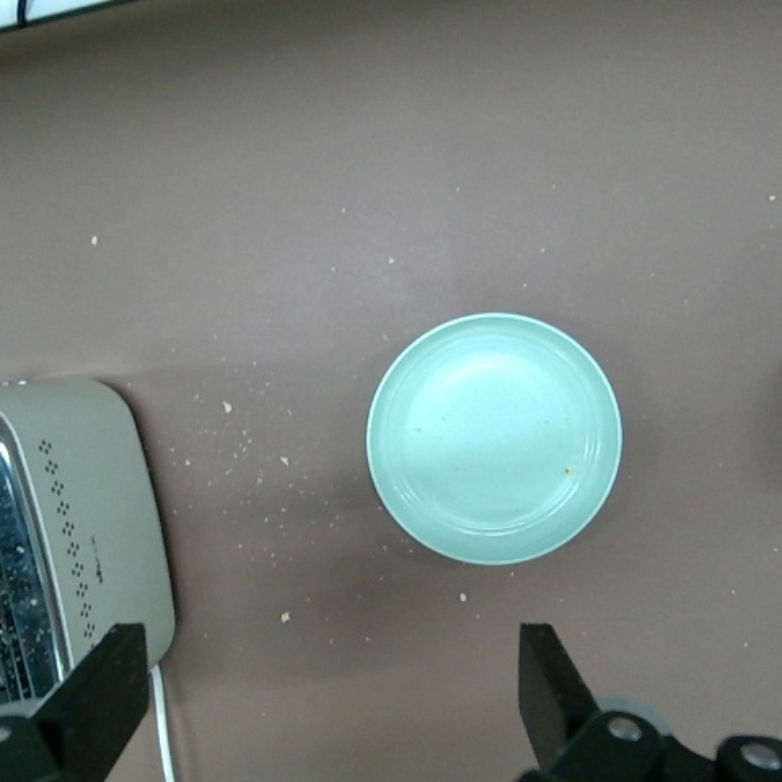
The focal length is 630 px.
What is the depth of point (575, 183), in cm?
50.5
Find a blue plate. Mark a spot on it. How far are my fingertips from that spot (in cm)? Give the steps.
Where the fingertips would meet: pixel (335, 636), depth ≈ 16.4 cm
Blue plate: pixel (494, 435), depth ≈ 51.7 cm
Forward = object depth − fingertip depth = 51.7 − 16.4 = 35.3 cm
Right of the fingertips ≈ 10.8 cm
Down from the fingertips ≈ -3.1 cm
Straight-line distance = √(forward² + right² + down²) = √(35.3² + 10.8² + (-3.1)²) = 37.0 cm
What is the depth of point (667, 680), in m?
0.528
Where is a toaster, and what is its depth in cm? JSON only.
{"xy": [5, 538], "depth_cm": 35.6}
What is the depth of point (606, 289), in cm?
51.0
